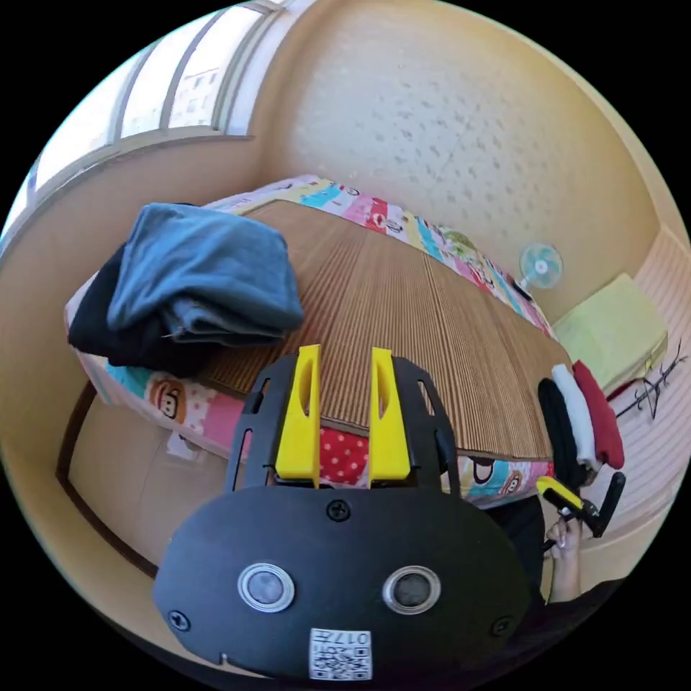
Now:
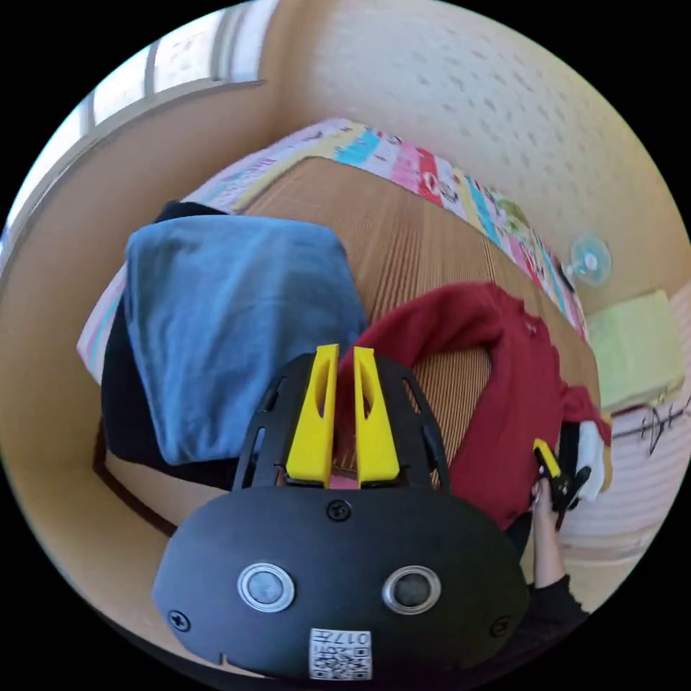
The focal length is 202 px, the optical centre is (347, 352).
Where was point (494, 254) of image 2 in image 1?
[435, 266]
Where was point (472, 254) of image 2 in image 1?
[411, 264]
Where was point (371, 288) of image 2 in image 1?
[309, 277]
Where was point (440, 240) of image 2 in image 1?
[379, 254]
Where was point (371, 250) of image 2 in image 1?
[314, 255]
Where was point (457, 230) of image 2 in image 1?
[397, 249]
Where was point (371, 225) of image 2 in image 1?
[317, 242]
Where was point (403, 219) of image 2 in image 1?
[346, 239]
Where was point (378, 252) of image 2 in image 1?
[319, 257]
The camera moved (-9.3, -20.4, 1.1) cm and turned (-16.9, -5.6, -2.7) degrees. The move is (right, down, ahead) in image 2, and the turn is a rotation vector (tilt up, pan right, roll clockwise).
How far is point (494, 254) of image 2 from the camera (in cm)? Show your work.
In image 1: (435, 266)
Lens distortion: too large to triangulate
Depth ≈ 65.1 cm
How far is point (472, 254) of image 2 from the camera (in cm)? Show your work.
In image 1: (411, 264)
Lens distortion: too large to triangulate
Depth ≈ 58.9 cm
